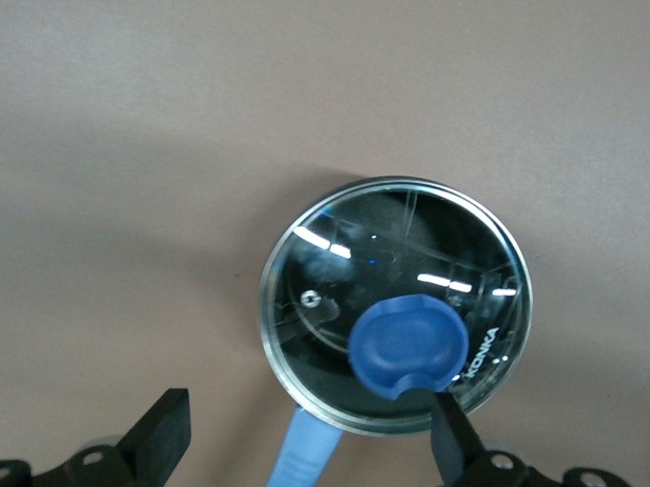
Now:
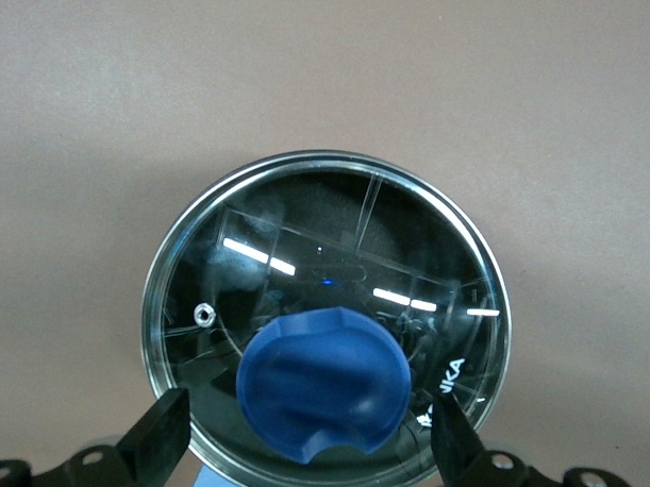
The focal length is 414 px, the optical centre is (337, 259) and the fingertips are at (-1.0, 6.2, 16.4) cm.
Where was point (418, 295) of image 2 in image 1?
[456, 278]
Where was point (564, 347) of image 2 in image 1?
[570, 317]
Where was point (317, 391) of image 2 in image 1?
[403, 350]
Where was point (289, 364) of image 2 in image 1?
[386, 333]
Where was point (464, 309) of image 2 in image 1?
[491, 290]
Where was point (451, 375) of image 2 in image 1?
[488, 340]
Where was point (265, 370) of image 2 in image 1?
[369, 338]
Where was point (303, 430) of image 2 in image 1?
[393, 377]
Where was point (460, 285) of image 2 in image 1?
[488, 270]
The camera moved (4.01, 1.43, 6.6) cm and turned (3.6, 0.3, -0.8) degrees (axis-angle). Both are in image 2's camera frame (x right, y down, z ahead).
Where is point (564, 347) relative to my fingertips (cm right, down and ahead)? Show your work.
Same point in image 1: (570, 317)
Lens distortion: small
Corrected for the turn = (570, 317) rotated by (-3.6, -0.3, 0.8) degrees = (569, 347)
Parallax in x = 569 - 564 = 5 px, too small to triangulate
Estimated depth ≈ 28.3 cm
Right of the camera ≈ 15.7 cm
Down from the camera ≈ 6.0 cm
Offset = (right, down, depth) - fingertips = (15.7, 6.0, 28.3) - (-1.0, 6.2, 16.4) = (16.7, -0.2, 11.9) cm
Between the fingers? no
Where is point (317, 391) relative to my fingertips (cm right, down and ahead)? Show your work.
Same point in image 1: (403, 350)
Lens distortion: small
Corrected for the turn = (403, 350) rotated by (-3.6, -0.3, 0.8) degrees = (400, 379)
Parallax in x = 400 - 317 = 83 px
Pixels from centre = 400 - 337 = 63 px
Depth = (focal length × move right - pixels from centre × move ahead) / parallax = (414 × 4.01 - 63 × 6.6) / 83 = (1660.14 - 415.8) / 83 = 1244.34 / 83 = 15.0 cm
Right of the camera = (x - centre x) × depth / focal length = (317 - 337) × 15.0 / 414 = -0.7 cm
Down from the camera = (y - centre y) × depth / focal length = (391 - 259) × 15.0 / 414 = 4.8 cm
Offset = (right, down, depth) - fingertips = (-0.7, 4.8, 15.0) - (-1.0, 6.2, 16.4) = (0.3, -1.4, -1.4) cm
Between the fingers? maybe
